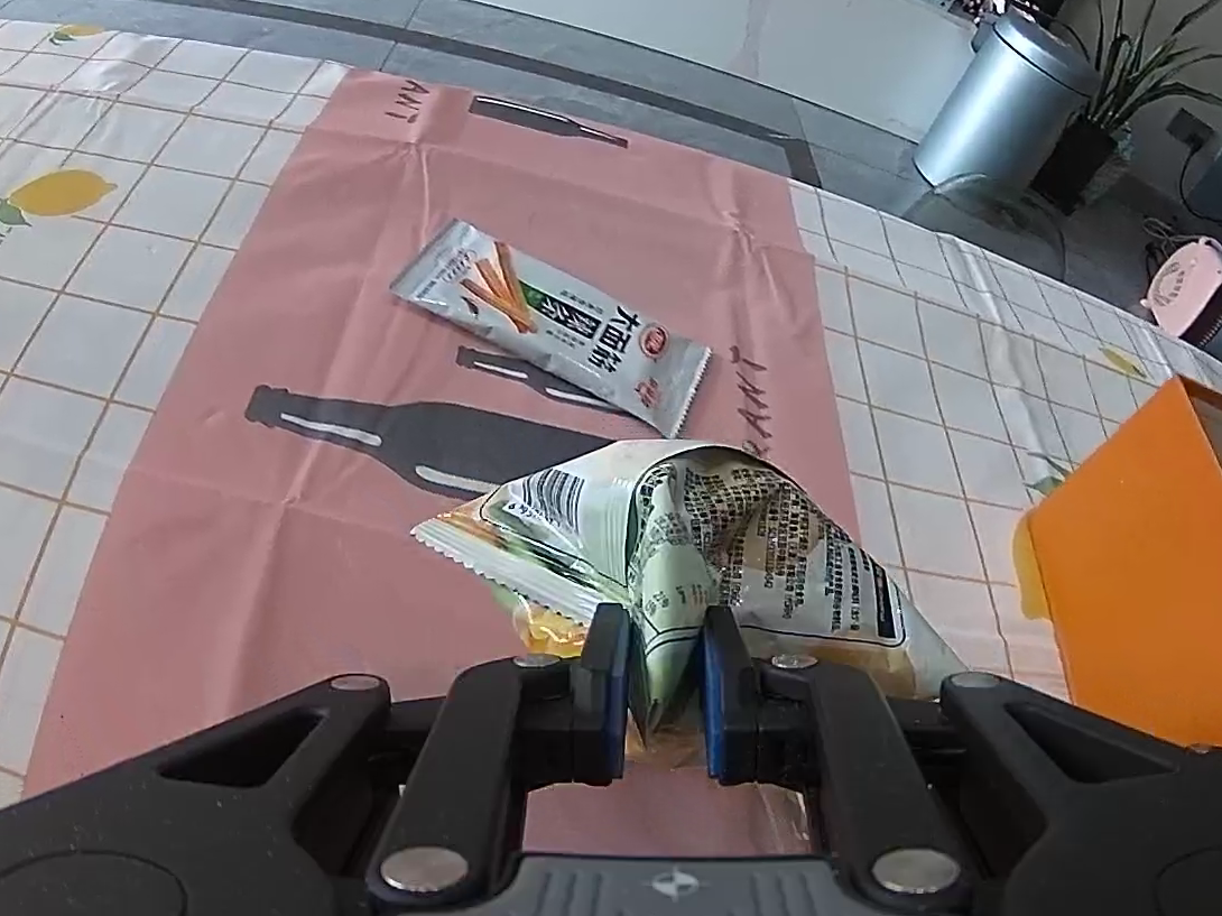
Is the open orange box at pixel <1176, 576> closer to the image's left edge than to its right edge?
(A) yes
(B) no
-> B
Suppose a robot must pull the open orange box at pixel <1176, 576>, not push it, so it ends up further off-centre in the image. Which side of the open orange box at pixel <1176, 576> should the gripper hold, right or left?
(A) right
(B) left
-> A
